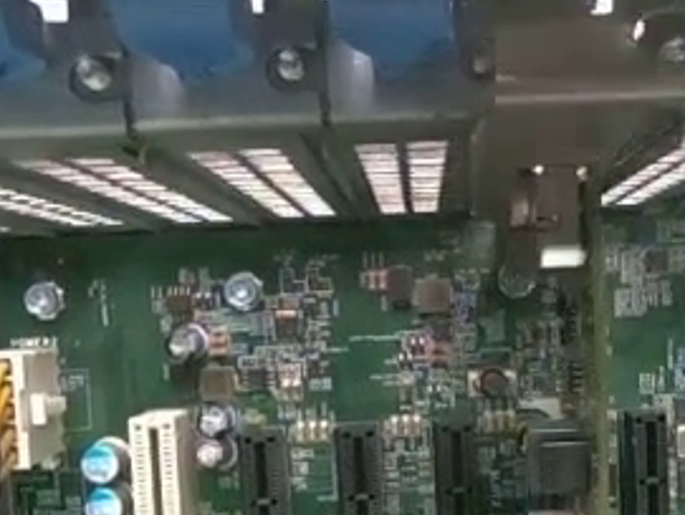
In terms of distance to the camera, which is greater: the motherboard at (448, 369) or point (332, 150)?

the motherboard at (448, 369)

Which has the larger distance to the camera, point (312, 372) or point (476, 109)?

point (312, 372)

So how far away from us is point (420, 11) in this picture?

10.0 centimetres

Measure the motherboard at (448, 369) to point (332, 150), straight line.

9.8 centimetres

